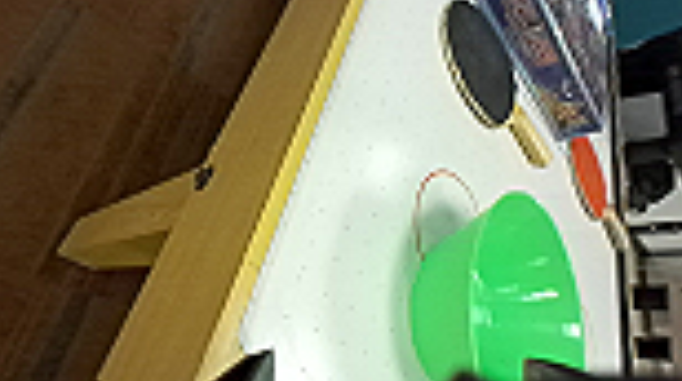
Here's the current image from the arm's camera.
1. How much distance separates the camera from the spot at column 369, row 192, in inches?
12.6 in, roughly.
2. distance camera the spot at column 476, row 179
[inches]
The depth is 17.6 in.
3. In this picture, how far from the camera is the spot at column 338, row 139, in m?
Maybe 0.308 m.
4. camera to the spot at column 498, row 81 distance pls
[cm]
Close to 50.4 cm.
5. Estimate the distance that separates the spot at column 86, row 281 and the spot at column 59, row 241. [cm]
Around 9.9 cm.
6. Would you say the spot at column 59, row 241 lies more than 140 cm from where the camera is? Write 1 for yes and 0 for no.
0
